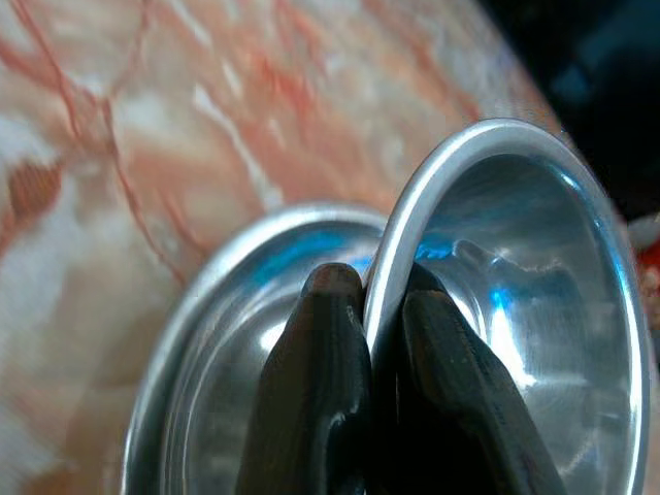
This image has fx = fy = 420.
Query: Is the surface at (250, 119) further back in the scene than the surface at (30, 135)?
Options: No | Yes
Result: Yes
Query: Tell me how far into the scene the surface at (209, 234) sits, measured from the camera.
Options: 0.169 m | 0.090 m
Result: 0.169 m
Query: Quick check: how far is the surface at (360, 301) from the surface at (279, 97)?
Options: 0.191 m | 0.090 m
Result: 0.191 m
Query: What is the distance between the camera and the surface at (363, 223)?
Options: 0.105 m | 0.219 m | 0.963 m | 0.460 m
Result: 0.219 m
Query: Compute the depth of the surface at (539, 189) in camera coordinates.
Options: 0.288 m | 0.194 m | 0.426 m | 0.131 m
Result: 0.131 m
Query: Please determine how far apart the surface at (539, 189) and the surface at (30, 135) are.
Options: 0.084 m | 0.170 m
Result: 0.170 m
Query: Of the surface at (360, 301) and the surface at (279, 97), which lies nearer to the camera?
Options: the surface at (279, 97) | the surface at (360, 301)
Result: the surface at (360, 301)
